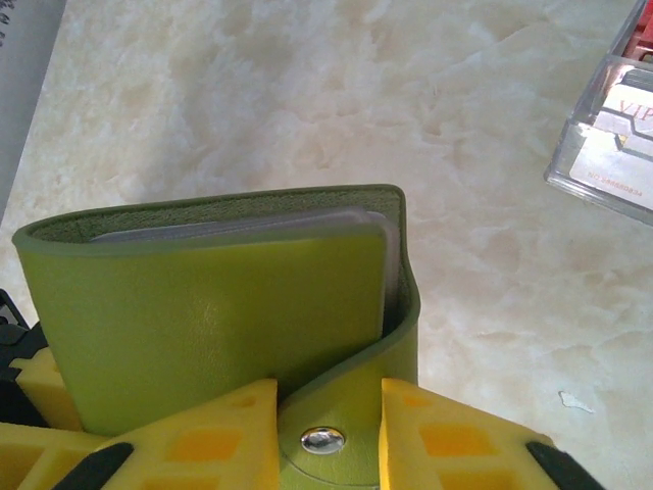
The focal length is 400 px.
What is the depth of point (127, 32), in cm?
48.8
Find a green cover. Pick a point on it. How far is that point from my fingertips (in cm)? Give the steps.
Where the fingertips would meet: at (329, 401), depth: about 9.3 cm
Green cover: at (105, 296), depth: about 7.6 cm
Ahead = object depth - fingertip depth = 7.6 - 9.3 = -1.7 cm
Right of the fingertips: about -4.3 cm
Down from the fingertips: about -2.6 cm
Straight-line distance = sqrt(ahead^2 + right^2 + down^2) = sqrt((-1.7)^2 + (-4.3)^2 + (-2.6)^2) = 5.3 cm
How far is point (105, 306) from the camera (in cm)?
7.7
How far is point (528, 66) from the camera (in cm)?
25.9
